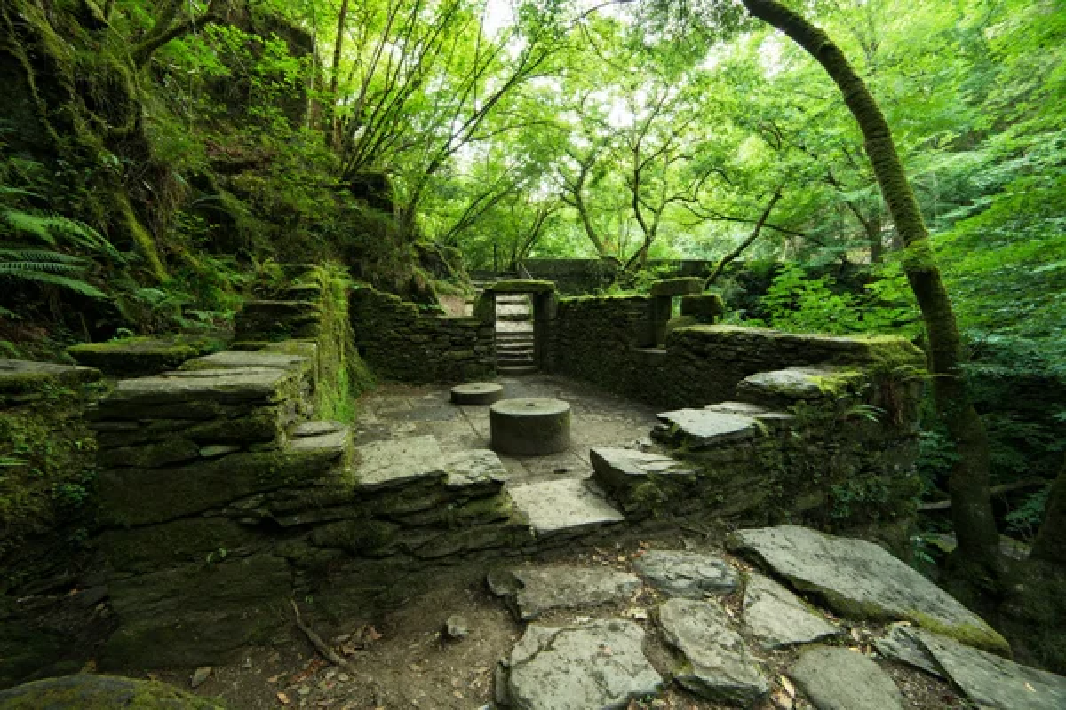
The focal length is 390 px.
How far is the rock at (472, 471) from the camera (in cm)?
226.8
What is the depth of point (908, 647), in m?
1.752
